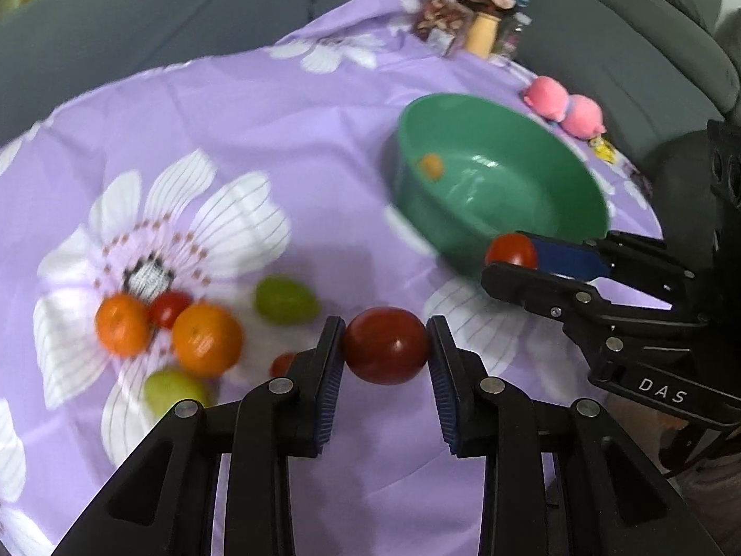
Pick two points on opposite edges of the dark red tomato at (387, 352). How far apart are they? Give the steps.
Physical size ≈ 2.8 cm
Opposite edges: (387, 306), (387, 385)
Apparent size = 385 - 306 = 79 px
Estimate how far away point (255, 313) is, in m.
0.202
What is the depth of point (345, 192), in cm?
24.8
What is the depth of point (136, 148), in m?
0.246
